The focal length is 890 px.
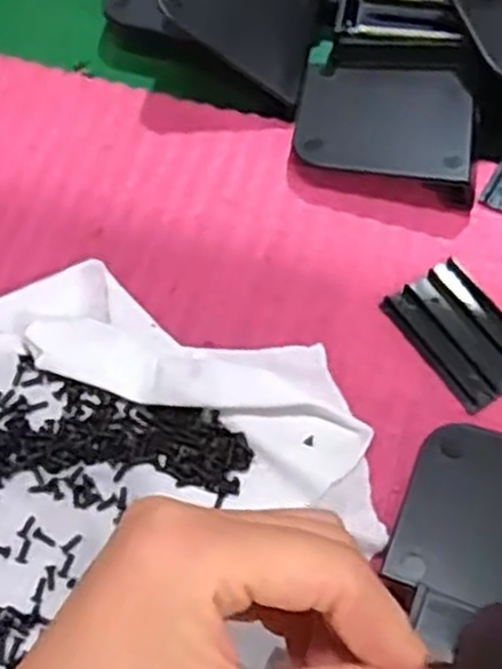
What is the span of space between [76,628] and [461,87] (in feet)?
0.879

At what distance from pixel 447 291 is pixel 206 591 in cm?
17.8

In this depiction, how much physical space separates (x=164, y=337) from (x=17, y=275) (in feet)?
0.225

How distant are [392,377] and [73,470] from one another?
11.9cm

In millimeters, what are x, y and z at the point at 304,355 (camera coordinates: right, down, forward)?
(20, 8, 326)

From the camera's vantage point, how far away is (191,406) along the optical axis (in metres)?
0.307

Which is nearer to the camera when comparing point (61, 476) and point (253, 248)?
point (61, 476)

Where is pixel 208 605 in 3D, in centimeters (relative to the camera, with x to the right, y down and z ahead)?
(-1.0, 6.2, 19.8)

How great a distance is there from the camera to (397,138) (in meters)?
0.364

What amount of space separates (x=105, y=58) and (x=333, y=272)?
15.8cm

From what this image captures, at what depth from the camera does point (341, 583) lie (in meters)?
0.210

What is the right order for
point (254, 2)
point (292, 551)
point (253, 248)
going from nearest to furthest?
1. point (292, 551)
2. point (253, 248)
3. point (254, 2)

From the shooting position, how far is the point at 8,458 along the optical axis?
307 millimetres

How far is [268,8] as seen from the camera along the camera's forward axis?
394 mm

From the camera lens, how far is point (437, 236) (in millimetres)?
356

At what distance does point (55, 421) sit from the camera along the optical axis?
315mm

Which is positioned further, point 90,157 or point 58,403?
point 90,157

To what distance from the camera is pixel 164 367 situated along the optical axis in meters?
0.305

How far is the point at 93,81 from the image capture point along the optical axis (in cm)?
40.0

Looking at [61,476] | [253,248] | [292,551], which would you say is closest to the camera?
[292,551]

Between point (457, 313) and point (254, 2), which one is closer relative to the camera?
point (457, 313)

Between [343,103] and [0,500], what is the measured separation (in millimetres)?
210

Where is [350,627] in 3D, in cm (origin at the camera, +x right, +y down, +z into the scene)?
(2.4, 7.1, 21.1)
